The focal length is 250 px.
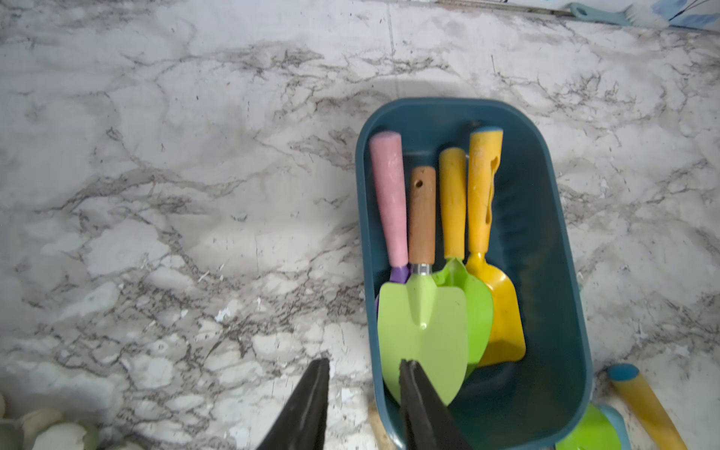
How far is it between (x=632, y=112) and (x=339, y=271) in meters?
0.424

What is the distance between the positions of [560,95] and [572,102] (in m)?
0.018

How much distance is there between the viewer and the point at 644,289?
0.942 feet

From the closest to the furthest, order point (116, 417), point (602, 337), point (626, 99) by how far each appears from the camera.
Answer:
point (116, 417) < point (602, 337) < point (626, 99)

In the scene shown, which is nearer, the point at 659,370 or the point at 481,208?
the point at 481,208

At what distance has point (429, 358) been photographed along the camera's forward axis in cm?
20.5

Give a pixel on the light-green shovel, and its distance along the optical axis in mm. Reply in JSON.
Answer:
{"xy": [423, 331], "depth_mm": 213}

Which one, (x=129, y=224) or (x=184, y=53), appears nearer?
(x=129, y=224)

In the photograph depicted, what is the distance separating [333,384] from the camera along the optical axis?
21.8cm

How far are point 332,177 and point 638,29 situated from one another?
1.583 feet

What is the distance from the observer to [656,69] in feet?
1.141

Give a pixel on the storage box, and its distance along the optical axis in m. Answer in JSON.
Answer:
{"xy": [553, 253], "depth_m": 0.212}

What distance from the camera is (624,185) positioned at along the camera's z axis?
30.6 cm

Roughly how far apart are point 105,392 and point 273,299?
0.447ft

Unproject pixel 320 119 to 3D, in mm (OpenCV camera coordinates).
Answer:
(-44, -105, 255)

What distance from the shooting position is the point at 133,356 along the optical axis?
0.199 metres

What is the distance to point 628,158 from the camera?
0.313 m

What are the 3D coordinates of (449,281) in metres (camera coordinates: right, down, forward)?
(0.075, 0.043, 0.220)

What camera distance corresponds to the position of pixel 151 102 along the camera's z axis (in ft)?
0.760
